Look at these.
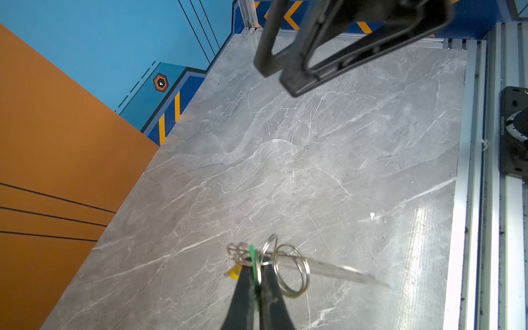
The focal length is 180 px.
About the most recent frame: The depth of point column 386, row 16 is 10 cm.
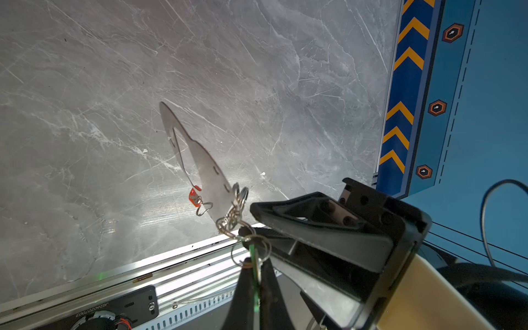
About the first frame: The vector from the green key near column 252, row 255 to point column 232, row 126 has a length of 47 cm.
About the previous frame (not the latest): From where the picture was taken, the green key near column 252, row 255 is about 9 cm away.
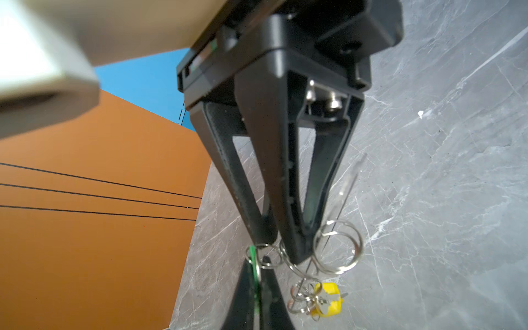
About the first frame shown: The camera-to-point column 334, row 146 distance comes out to 44 cm.
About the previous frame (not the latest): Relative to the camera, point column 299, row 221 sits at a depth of 11 cm.
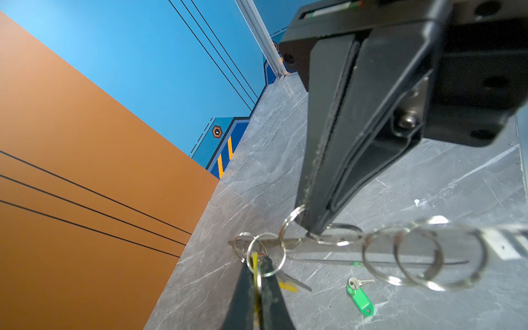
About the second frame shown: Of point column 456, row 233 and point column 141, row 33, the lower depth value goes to point column 141, row 33.
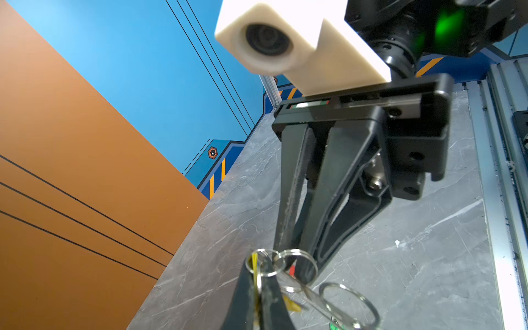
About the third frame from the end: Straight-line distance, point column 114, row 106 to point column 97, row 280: 41 cm.
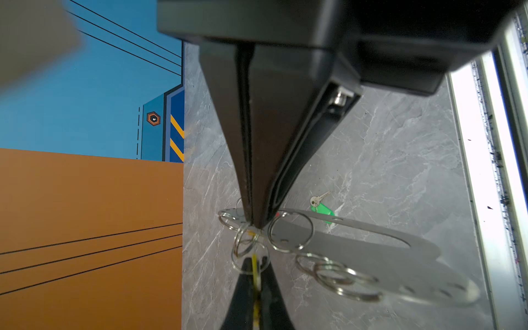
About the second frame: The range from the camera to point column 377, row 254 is 11 cm.
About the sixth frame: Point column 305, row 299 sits 35 cm from the camera.
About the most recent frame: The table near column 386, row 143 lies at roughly 29 cm from the camera.
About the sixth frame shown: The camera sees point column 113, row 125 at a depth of 55 cm.
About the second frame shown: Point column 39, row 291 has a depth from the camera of 29 cm.
